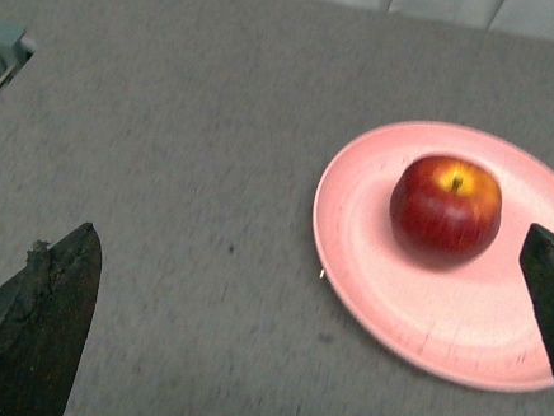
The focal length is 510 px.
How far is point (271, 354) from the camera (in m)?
0.339
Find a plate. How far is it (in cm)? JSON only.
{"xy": [459, 319], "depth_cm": 36.0}
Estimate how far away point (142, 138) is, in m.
0.471
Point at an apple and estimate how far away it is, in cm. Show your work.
Position in the image: (445, 199)
Opposite edges: (392, 195), (501, 211)
Size in the image = sqrt((501 - 392)**2 + (211 - 195)**2) = 110 px
True size ~ 7.3 cm
Distance from the camera = focal length * true size / size in the image = 510 * 7.3 / 110 = 33.8 cm
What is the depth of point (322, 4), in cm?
65.2
